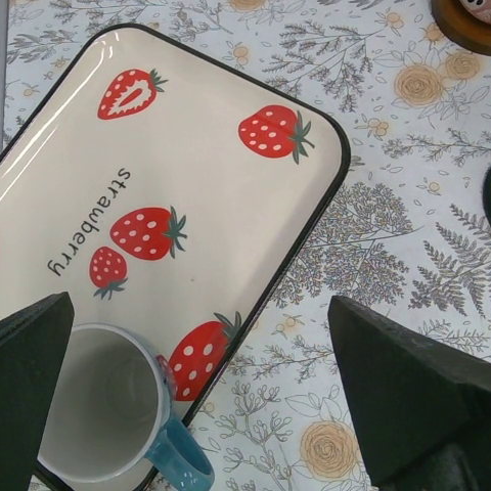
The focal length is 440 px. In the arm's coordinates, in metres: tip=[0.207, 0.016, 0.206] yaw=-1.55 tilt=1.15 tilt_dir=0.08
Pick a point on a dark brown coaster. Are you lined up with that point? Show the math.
Dark brown coaster: at (490, 40)
Going straight down, the gripper lands at: (235, 343)
Gap right in the image ~ 0.217 m
Gap up in the image ~ 0.244 m
Image right, in the arm's axes = (cos(yaw), sin(yaw)) = (cos(-1.55), sin(-1.55)) = (0.021, -1.000)
Image up, in the arm's axes = (-sin(yaw), cos(yaw)) = (1.000, 0.021)
Move = gap right * image right + gap up * image up = 0.217 * (0.021, -1.000) + 0.244 * (1.000, 0.021) = (0.249, -0.212) m
New position = tip + move = (0.207, 0.016) + (0.249, -0.212) = (0.456, -0.196) m
Length of the move = sqrt(0.249**2 + (-0.212)**2) = 0.327 m
Lined up (within 0.02 m)? 0.327 >= 0.02, so no
